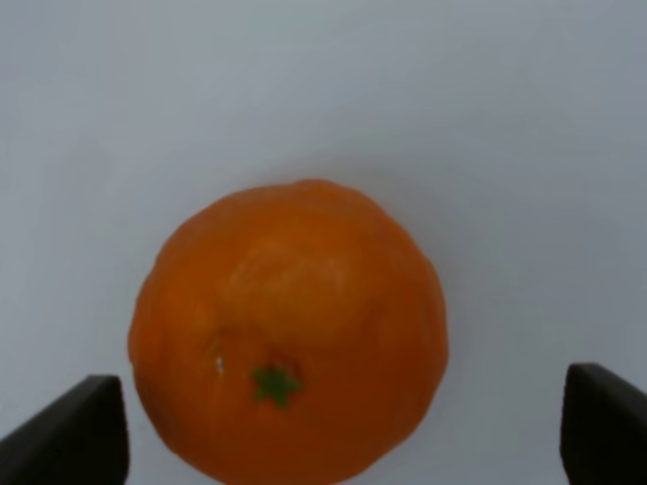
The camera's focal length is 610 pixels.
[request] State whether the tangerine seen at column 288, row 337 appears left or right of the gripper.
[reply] Left.
